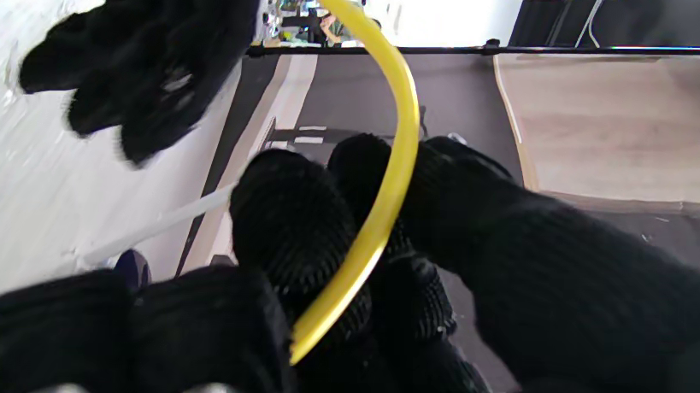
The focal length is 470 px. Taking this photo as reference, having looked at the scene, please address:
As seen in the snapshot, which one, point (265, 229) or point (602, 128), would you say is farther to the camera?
point (602, 128)

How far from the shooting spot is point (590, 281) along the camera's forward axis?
60mm

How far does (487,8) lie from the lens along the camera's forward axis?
4.269m

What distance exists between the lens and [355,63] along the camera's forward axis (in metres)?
1.097

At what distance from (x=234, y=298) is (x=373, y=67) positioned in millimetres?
1077

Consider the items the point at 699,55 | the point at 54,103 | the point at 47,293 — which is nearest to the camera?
the point at 47,293

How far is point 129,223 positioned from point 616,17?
16.433ft

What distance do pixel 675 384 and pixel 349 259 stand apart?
0.050m

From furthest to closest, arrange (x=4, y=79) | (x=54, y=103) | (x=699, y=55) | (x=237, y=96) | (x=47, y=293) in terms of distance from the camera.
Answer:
(x=699, y=55) → (x=237, y=96) → (x=54, y=103) → (x=4, y=79) → (x=47, y=293)

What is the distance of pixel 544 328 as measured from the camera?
0.062 metres

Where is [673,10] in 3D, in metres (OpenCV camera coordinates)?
(2.593, -1.489, 3.625)

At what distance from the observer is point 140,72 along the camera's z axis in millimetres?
171

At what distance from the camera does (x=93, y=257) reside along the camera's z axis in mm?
415

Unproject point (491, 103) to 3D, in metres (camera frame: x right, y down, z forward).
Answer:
(0.298, -0.197, 0.976)

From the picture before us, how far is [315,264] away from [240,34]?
0.392ft

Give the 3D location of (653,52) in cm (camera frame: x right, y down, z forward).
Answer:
(72.9, -34.7, 109.5)

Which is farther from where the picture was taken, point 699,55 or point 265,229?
point 699,55

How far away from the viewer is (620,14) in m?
4.260

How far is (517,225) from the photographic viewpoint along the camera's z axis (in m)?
0.067

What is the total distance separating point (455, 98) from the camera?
3.262 ft

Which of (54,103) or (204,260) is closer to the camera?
(54,103)

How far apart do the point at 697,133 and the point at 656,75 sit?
20.0 centimetres
